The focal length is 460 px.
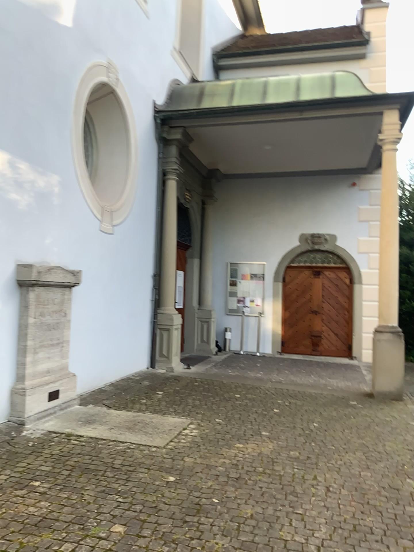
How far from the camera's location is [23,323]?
4.82 m

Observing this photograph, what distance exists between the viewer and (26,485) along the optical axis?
3178mm

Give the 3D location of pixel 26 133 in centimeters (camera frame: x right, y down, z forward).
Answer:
(-186, -140, 472)

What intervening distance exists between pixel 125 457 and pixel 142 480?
523mm

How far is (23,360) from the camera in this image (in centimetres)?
480

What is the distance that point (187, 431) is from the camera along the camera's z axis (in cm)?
463

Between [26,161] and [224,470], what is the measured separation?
140 inches

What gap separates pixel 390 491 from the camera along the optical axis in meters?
3.32

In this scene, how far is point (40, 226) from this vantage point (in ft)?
16.3

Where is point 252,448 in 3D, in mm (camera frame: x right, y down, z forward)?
(426, 1647, 4223)

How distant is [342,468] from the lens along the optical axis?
3771 mm

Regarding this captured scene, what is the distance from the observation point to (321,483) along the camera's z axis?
3424 millimetres

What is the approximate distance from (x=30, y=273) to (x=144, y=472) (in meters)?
2.44

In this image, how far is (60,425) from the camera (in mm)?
4570

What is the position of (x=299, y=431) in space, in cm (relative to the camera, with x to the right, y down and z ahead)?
(99, 170, 484)
